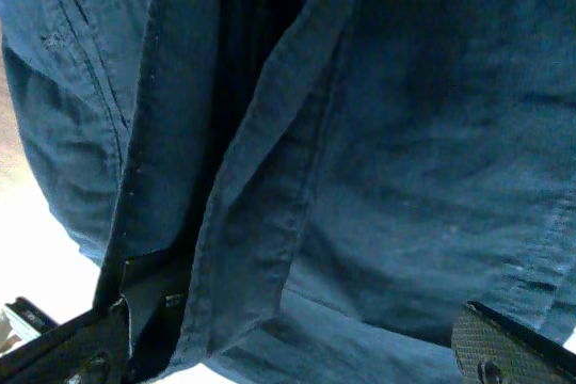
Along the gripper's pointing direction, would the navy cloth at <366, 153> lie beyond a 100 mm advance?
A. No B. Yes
A
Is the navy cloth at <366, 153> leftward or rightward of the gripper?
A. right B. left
A
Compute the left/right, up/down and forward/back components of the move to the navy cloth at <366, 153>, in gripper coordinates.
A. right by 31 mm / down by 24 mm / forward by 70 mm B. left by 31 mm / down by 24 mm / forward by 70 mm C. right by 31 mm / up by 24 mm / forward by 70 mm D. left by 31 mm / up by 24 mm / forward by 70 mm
C
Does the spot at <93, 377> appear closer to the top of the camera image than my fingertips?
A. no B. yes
A
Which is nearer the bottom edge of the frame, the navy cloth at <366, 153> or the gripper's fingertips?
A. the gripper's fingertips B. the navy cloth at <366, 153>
A
